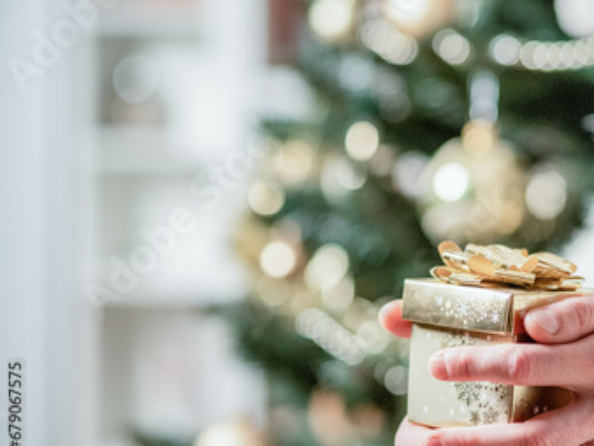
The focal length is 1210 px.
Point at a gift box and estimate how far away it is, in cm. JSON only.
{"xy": [480, 320], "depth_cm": 46.7}
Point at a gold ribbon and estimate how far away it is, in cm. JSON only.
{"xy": [505, 267], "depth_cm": 47.7}
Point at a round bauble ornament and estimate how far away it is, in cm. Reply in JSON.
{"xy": [473, 188], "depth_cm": 84.9}
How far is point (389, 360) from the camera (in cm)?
92.2
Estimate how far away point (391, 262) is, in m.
0.950
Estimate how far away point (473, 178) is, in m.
0.849
